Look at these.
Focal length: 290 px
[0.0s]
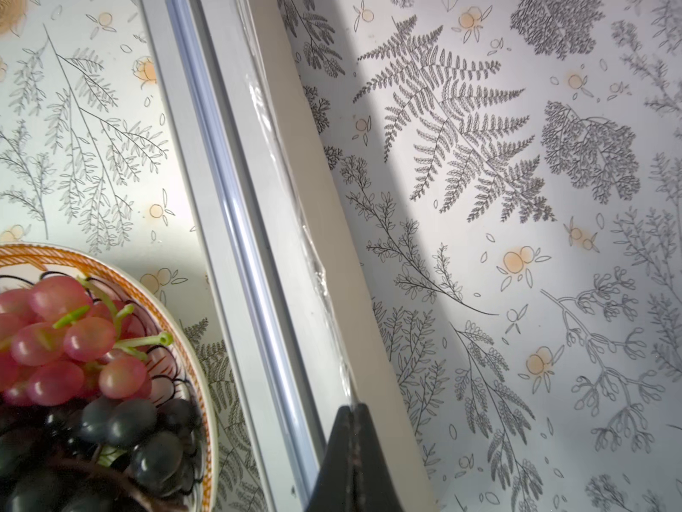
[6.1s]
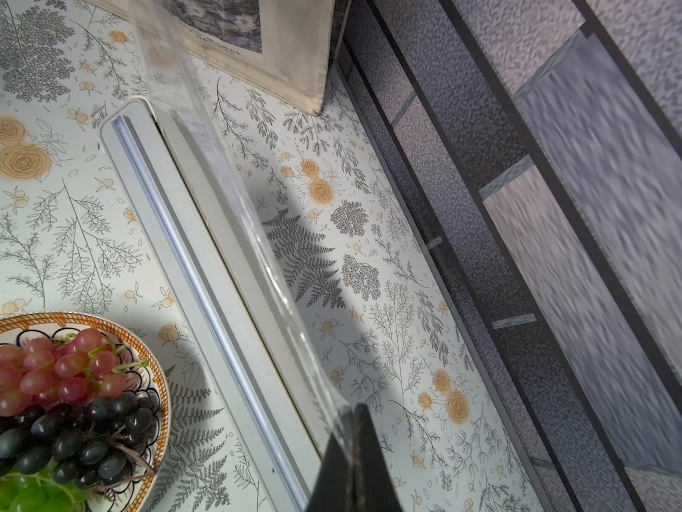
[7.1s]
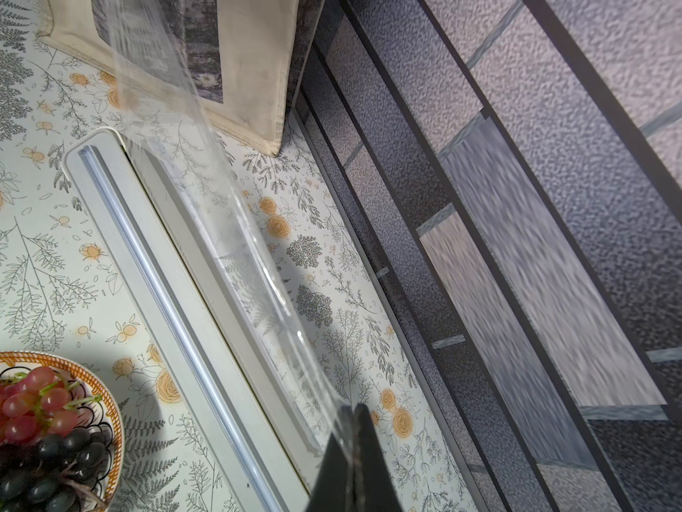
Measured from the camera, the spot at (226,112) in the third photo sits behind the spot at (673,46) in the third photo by 24 cm.
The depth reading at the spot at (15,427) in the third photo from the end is 13 cm.
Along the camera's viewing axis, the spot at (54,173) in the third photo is 38 cm out.
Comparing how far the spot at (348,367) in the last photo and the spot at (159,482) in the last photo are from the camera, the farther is the spot at (348,367) in the last photo.
